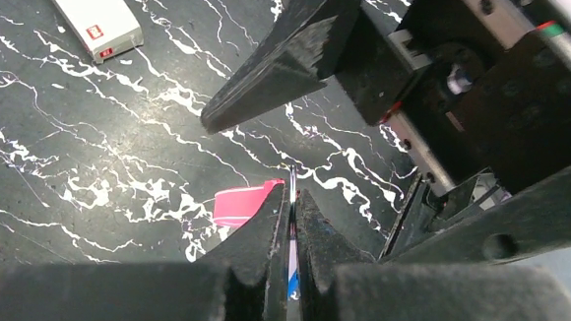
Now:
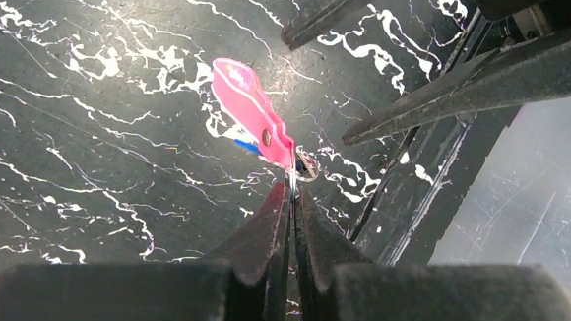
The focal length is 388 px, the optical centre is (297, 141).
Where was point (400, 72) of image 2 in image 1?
[366, 201]
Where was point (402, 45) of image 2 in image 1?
[366, 178]
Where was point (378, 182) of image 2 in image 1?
hidden
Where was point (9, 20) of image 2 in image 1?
[17, 156]
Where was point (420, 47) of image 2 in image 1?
[383, 179]
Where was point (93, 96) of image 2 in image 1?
[80, 224]
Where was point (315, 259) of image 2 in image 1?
on the gripper
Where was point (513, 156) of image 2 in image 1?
hidden
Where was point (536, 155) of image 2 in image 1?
hidden
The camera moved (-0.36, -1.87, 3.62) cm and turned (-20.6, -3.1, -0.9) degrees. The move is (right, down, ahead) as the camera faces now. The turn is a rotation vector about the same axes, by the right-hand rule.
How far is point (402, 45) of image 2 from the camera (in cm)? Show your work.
In image 1: (366, 178)
Lens distortion: small
With the camera's turn undone = (366, 178) rotated by (20.6, 3.1, 0.9) degrees = (391, 37)
Shift in x = 391 - 402 = -11 px
Pixels from centre = 391 - 297 = 94 px
Depth = (focal length * move right - pixels from centre * move ahead) / shift = (388 * (-0.36) - 94 * 3.62) / (-11) = (-139.68 - 340.28) / (-11) = -479.96 / (-11) = 43.6 cm
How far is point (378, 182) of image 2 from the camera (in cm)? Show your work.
In image 1: hidden, so can't triangulate
Depth by eye ~ 46.5 cm
